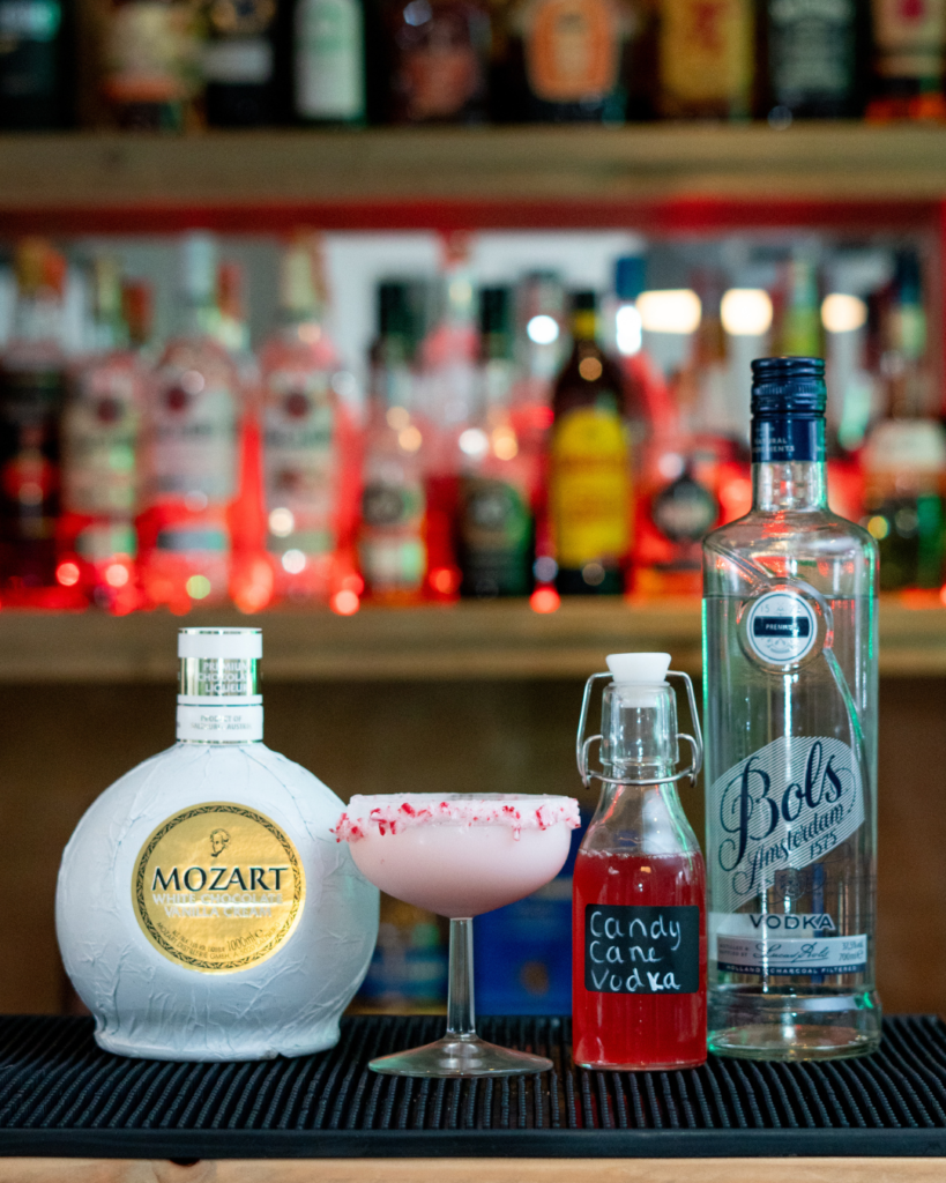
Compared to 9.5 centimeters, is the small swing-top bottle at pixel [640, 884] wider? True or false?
false

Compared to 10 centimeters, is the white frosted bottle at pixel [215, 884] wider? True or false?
true

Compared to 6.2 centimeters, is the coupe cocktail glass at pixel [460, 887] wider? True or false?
true

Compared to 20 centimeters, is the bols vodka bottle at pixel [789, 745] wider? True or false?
false

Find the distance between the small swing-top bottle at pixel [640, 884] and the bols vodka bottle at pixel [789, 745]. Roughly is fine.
About 11 centimeters.

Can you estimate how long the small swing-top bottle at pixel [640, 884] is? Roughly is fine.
Approximately 20 centimeters.

